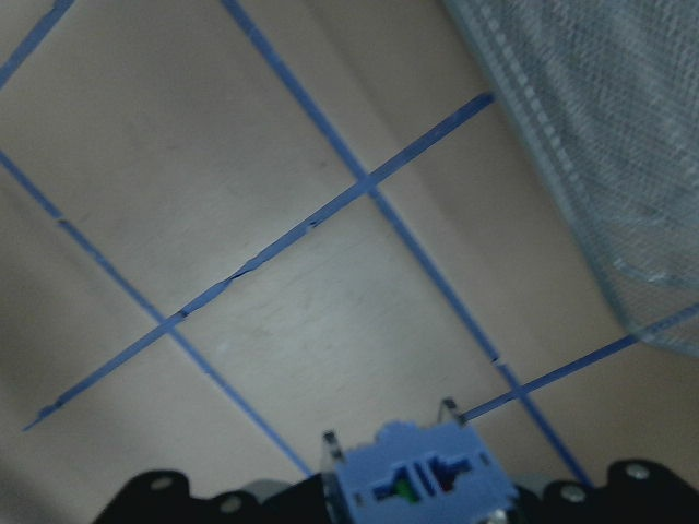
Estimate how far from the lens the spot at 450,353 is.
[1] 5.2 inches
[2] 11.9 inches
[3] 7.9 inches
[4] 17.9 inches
[4]
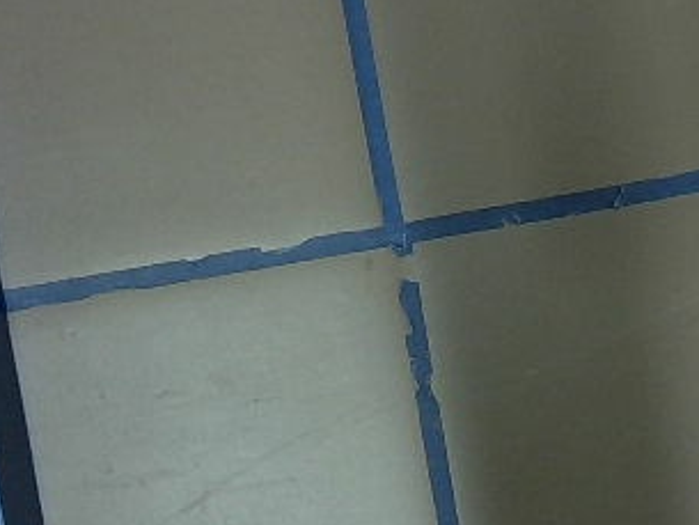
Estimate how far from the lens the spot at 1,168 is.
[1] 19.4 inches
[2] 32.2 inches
[1]
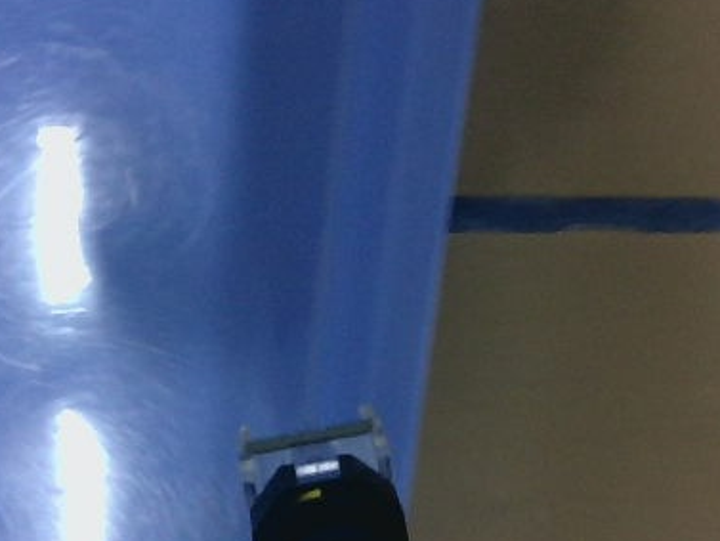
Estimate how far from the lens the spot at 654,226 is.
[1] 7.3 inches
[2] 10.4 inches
[2]
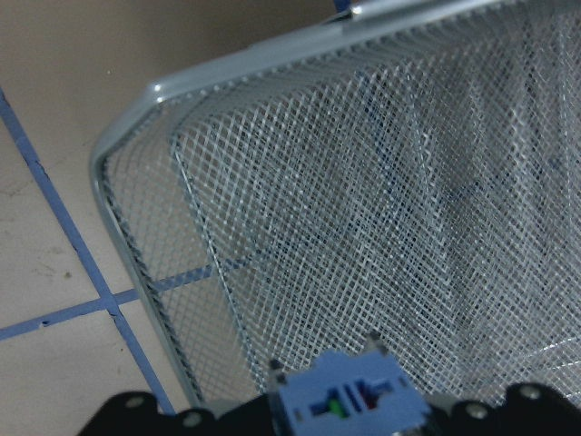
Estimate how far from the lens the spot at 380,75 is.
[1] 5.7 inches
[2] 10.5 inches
[2]
